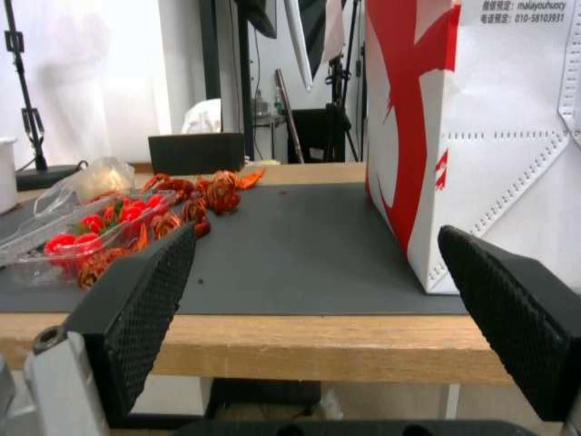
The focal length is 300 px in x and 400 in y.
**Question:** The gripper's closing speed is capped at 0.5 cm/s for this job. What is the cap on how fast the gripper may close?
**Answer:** The gripper may close at no more than 0.5 cm/s.

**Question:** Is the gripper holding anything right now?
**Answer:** No, its jaws are empty.

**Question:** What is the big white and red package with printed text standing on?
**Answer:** It is standing on the dark grey mat on top of the wooden table.

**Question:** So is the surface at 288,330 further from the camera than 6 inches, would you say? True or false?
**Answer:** True.

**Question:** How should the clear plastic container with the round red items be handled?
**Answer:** Grip it gently and keep it level so the thin plastic doesn't get crushed and nothing spills out.

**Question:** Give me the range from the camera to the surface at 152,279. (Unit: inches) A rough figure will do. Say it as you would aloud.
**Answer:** Three inches.

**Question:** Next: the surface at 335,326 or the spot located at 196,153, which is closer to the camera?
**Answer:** The surface at 335,326.

